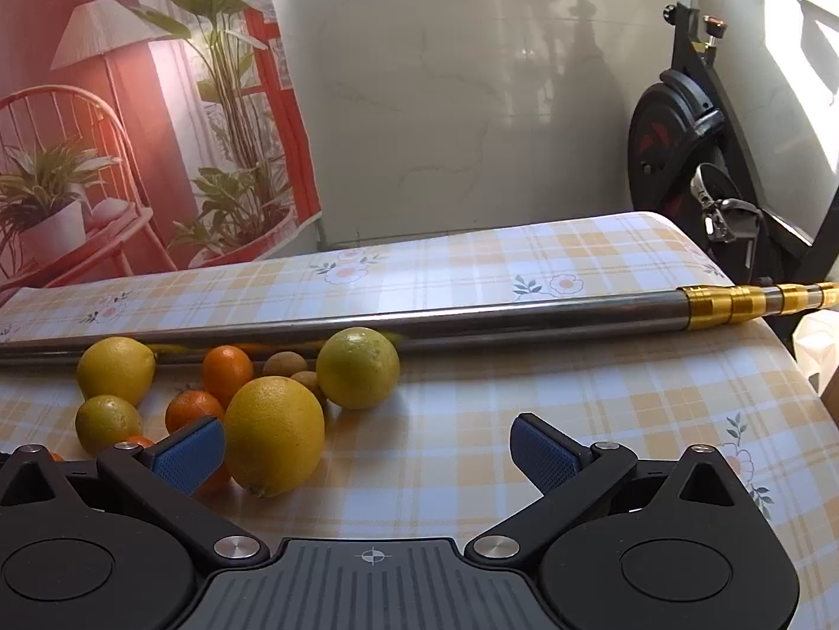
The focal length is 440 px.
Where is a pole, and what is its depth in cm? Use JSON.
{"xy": [446, 317], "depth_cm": 27.2}
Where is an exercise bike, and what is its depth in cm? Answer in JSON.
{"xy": [683, 137], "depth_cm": 70.7}
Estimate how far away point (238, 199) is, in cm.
101.8
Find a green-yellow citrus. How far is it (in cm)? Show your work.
Pixel: (359, 367)
Opposite edges: (315, 372), (400, 366)
Span in the image = √((400 - 315)² + (372 - 366)²) = 85 px
Real span ≈ 4.8 cm
Distance = focal length · real span / span in the image = 440 · 4.8 / 85 = 24.8 cm
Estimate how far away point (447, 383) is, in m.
0.264
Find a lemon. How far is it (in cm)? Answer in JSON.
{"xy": [273, 437], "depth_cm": 19.9}
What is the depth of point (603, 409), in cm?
22.1
